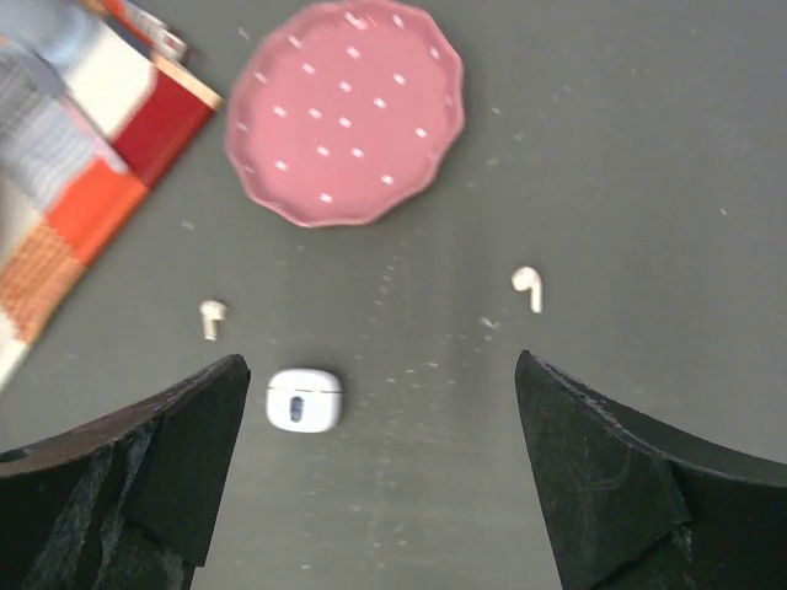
Query: Before grasping the pink plate at (346, 122), should you move the gripper right?
A. No
B. Yes
Result: A.
Query: Camera distance of the pink plate at (346, 122)?
A. 937 millimetres
B. 386 millimetres
C. 602 millimetres
Result: B.
